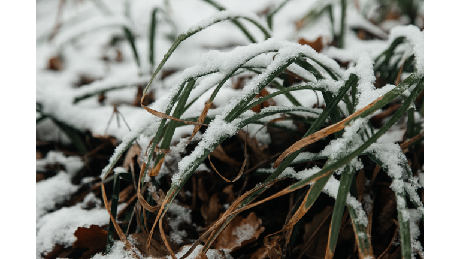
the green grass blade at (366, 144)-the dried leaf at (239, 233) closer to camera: the green grass blade
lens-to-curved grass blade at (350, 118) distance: 24.6 cm
